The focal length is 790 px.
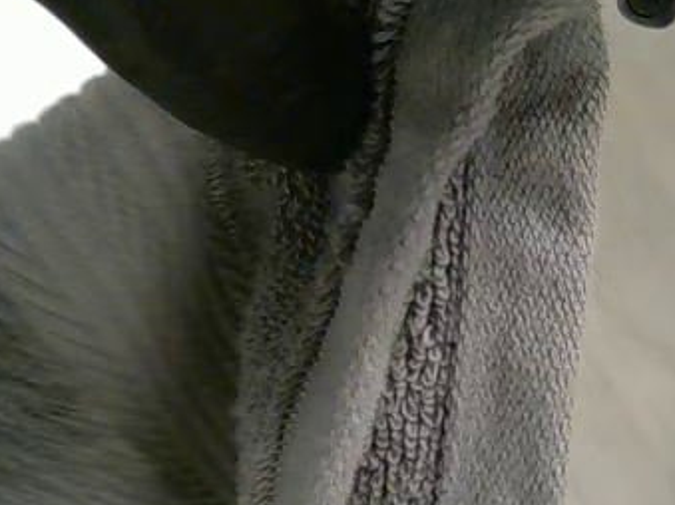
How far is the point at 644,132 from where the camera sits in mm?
584

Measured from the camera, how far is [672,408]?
553mm

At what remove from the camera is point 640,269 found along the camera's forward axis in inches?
22.62

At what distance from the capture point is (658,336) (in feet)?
1.849
